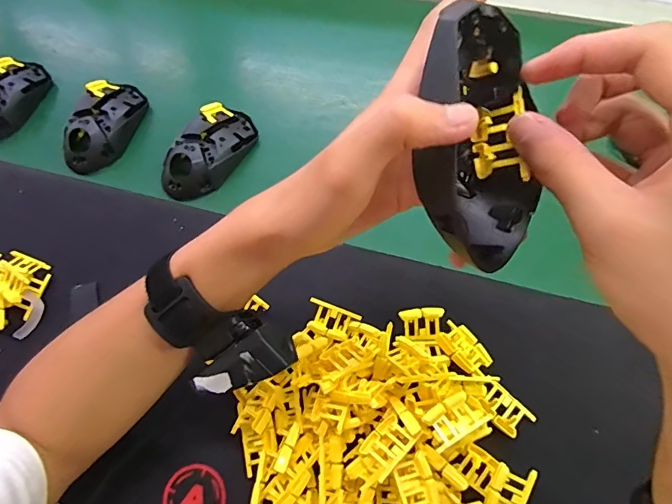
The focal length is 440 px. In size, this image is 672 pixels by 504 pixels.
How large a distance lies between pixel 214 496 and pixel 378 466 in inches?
5.10

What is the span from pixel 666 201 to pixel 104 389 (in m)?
0.302

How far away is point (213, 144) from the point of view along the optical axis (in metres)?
0.435

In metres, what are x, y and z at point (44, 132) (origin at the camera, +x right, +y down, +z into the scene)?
(-0.338, -0.138, 0.489)

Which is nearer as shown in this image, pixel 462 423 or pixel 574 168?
pixel 574 168

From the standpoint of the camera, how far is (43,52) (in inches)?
35.32

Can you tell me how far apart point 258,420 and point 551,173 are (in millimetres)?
252

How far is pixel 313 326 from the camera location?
1.216 ft

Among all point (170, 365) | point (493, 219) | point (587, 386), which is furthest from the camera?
point (587, 386)

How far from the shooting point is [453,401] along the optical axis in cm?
31.4

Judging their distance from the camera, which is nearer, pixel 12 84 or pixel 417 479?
pixel 417 479

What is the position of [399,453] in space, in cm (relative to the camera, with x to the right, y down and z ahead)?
(4.2, 13.7, 30.4)

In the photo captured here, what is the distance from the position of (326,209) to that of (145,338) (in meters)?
0.145

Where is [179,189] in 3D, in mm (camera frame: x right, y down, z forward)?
(-160, -63, 440)

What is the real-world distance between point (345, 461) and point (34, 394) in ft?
0.694

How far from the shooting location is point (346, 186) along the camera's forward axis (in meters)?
0.188

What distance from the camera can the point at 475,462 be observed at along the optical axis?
327 millimetres

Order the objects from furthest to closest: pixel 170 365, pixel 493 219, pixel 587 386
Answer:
pixel 587 386, pixel 170 365, pixel 493 219

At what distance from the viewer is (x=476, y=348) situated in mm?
365

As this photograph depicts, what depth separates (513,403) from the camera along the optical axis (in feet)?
1.156

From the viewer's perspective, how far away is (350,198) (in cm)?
19.3

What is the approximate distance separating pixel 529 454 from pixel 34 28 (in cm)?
111.6
